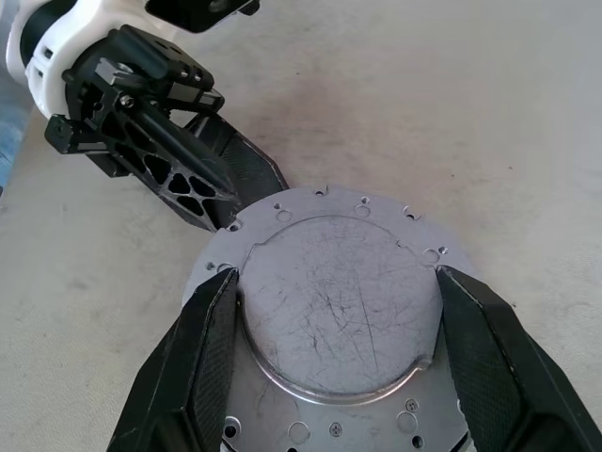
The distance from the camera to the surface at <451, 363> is 90 mm.
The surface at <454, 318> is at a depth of 90 mm.
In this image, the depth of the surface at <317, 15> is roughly 307 mm.
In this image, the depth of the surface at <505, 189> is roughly 189 mm.
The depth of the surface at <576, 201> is 181 mm.
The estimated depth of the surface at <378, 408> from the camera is 85 mm.
